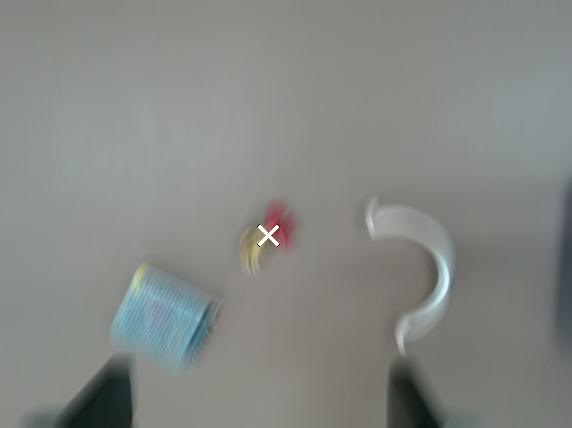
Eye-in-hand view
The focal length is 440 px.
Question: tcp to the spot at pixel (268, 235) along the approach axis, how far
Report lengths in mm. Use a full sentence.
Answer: Projected onto the approach axis, the distance from the fingertips to the spot at pixel (268, 235) comes to 433 mm.

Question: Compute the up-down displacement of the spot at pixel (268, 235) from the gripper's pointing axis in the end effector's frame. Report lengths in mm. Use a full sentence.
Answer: To bring the jaws onto the spot at pixel (268, 235) vertically in the wrist view, the gripper should travel 12 mm up.

